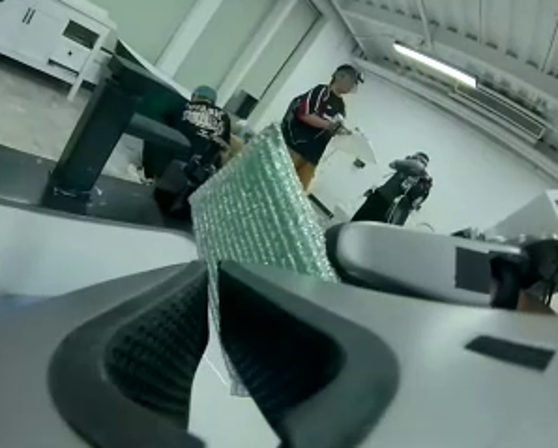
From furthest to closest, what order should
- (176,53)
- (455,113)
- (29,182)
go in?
1. (455,113)
2. (176,53)
3. (29,182)

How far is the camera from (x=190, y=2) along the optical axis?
2268mm

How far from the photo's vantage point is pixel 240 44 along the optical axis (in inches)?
120.41

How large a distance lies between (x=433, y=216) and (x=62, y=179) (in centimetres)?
467.7

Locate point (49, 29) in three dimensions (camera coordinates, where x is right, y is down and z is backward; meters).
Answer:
(-1.652, -1.329, -1.270)

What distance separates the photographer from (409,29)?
283.9cm

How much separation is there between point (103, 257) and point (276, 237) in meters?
0.27

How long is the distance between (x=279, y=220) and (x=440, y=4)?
11.515 ft

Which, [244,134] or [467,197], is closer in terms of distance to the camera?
[244,134]

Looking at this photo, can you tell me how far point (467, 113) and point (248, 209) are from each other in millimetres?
4537

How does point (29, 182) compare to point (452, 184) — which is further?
point (452, 184)

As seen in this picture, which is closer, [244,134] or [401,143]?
[244,134]

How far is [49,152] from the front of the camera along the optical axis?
1255 mm

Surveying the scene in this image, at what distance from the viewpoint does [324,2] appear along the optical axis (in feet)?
10.73

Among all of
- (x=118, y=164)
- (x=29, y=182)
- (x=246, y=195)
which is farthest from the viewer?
(x=118, y=164)

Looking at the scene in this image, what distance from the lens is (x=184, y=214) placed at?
43.2cm

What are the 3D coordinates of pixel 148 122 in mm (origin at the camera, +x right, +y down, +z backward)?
(-162, -121, -312)

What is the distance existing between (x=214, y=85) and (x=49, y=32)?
2200mm

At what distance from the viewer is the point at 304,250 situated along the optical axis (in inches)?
5.50

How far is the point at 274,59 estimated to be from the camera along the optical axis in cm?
363.0

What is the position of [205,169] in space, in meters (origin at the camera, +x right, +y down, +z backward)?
(-0.111, -0.079, -0.416)

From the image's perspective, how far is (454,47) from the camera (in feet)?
8.65

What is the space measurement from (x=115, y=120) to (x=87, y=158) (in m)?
0.06
